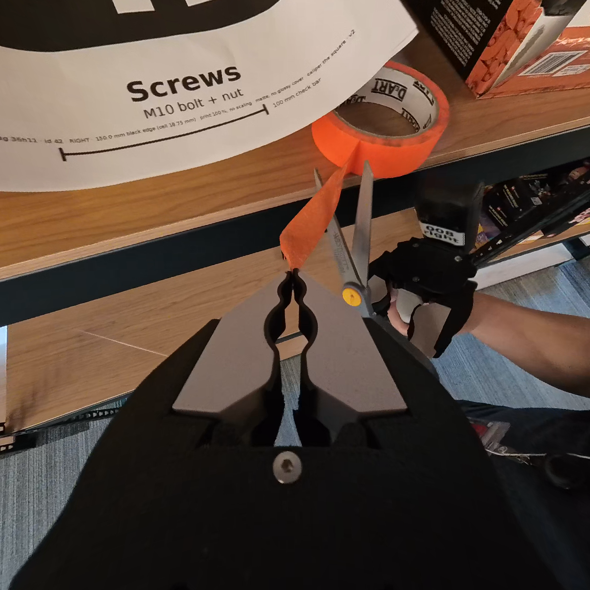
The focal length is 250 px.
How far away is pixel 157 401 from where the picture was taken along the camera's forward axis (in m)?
0.07

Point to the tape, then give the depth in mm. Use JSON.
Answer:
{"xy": [311, 223], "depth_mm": 148}

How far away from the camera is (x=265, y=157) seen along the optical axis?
185 mm

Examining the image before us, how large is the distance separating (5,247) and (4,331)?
88.4 centimetres

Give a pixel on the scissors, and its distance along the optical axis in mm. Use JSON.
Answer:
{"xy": [351, 255], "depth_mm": 179}

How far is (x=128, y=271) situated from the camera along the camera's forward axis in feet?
0.60

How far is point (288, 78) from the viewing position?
0.14m

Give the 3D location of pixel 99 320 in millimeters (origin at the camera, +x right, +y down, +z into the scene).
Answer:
(-507, 67, 642)

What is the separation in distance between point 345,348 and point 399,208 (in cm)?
21.1

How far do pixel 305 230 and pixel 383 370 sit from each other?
96 millimetres

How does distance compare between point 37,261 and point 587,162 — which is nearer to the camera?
point 37,261

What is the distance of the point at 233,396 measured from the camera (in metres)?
0.07

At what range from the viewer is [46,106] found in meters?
0.11

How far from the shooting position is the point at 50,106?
115 millimetres

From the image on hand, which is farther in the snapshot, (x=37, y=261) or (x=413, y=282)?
(x=413, y=282)

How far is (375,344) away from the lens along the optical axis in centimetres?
8.4

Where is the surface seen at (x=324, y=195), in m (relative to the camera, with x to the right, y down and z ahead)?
(0.018, -0.061, 0.152)

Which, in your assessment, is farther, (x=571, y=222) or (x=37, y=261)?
(x=571, y=222)

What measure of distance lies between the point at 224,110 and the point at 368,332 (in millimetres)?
137

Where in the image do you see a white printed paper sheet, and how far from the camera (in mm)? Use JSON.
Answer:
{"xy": [159, 96], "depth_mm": 128}
